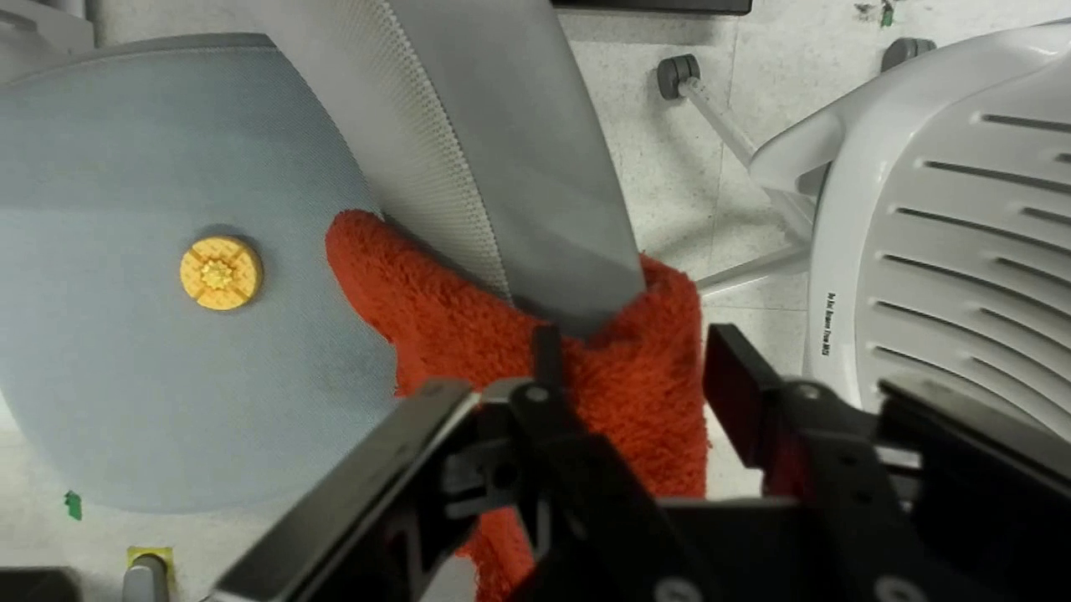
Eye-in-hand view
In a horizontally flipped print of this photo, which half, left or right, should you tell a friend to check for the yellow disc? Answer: right
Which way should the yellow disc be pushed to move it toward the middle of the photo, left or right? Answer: right
